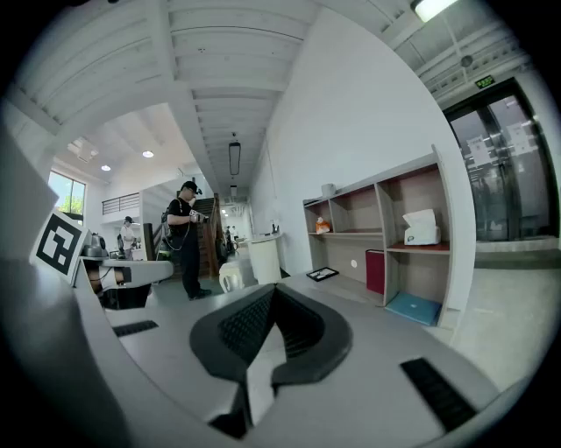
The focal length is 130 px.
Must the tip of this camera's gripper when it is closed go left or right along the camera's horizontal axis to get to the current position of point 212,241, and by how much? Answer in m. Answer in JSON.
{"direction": "left", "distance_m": 1.385}

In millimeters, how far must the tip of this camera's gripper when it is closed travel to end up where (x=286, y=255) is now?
1961

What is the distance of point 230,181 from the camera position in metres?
4.128

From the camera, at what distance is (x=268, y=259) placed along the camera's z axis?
4.779 feet

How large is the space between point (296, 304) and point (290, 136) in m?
1.596

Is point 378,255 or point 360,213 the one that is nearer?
point 378,255

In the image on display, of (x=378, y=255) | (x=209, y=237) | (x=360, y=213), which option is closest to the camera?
(x=378, y=255)

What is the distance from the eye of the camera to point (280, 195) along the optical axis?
6.243ft

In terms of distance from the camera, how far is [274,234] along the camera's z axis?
1.910 metres

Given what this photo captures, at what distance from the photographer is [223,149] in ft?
8.035

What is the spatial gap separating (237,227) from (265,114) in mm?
3555

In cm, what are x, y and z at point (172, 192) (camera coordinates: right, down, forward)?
(-336.4, -92.5, 346.9)

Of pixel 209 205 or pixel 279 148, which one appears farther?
pixel 209 205

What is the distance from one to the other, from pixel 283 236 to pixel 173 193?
3880 mm

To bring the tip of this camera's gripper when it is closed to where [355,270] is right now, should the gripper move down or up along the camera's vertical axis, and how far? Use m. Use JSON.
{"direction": "down", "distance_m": 0.273}

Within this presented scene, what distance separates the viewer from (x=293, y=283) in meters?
0.932

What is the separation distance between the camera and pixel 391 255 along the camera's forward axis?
461mm

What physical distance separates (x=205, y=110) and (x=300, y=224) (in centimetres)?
205.0

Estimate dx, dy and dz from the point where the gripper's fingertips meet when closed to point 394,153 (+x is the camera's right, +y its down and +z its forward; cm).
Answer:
(52.1, -35.5, 33.1)

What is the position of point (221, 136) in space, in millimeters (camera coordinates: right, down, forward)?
(-1049, -1541, 2064)

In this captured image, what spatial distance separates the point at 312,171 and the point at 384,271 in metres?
0.896

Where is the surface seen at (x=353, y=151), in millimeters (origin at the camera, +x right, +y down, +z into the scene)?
(429, -401, 652)

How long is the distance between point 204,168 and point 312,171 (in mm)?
2827

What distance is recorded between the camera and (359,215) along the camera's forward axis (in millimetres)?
705

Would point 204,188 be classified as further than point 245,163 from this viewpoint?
Yes

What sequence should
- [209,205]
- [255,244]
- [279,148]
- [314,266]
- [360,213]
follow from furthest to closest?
1. [209,205]
2. [279,148]
3. [255,244]
4. [314,266]
5. [360,213]

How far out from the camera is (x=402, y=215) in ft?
1.505
